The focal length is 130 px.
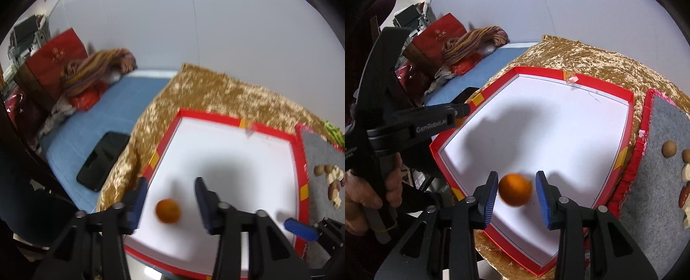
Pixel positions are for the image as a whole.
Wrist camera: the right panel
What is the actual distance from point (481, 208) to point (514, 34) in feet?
2.123

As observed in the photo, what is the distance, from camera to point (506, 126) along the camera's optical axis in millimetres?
209

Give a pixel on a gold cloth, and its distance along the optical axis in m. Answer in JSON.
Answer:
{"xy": [593, 53], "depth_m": 0.242}

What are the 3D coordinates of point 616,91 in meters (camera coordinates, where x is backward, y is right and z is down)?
(-0.157, 0.159, -0.083)

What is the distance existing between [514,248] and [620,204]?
0.113 meters

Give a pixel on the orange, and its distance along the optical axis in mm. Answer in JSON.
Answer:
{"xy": [515, 189], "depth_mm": 111}

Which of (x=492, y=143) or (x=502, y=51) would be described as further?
(x=502, y=51)

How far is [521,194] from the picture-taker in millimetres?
111

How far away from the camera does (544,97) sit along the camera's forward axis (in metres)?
0.220

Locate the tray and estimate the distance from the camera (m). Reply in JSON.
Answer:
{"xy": [546, 118], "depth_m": 0.191}

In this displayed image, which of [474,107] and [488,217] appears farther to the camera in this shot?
[474,107]

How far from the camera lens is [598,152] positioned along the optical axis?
5.39 inches

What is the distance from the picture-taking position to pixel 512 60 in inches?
14.42

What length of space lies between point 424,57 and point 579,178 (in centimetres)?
79.1

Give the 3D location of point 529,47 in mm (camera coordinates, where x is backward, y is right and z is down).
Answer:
(-381, 46, -337)

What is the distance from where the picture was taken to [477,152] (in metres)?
0.199

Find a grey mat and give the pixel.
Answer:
[659, 172]

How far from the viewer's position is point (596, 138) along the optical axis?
0.147 meters

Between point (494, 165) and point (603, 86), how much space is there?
212 millimetres

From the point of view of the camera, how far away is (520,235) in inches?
4.45
